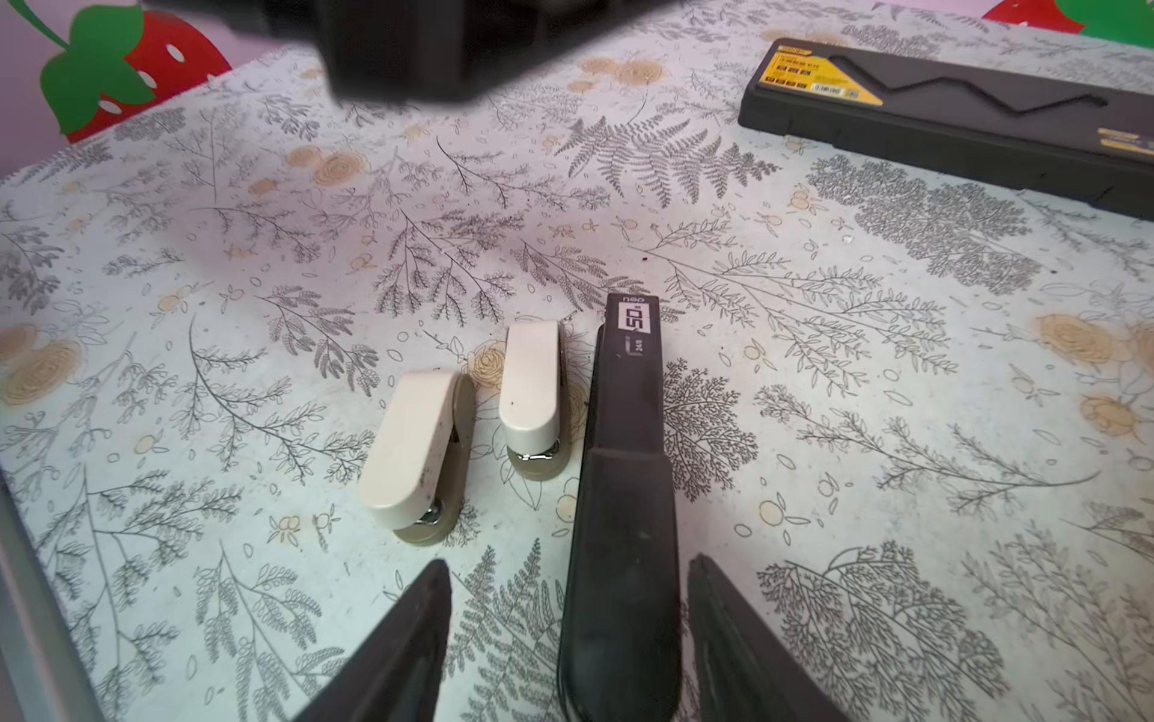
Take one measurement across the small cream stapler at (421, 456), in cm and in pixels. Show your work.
Actual size ≈ 4.1 cm
Opposite edges: (370, 448), (467, 463)
Size in pixels = sqrt((467 - 370)^2 + (463 - 448)^2) = 98 px
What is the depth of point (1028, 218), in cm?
23.7
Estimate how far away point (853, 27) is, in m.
0.380
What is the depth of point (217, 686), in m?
0.144
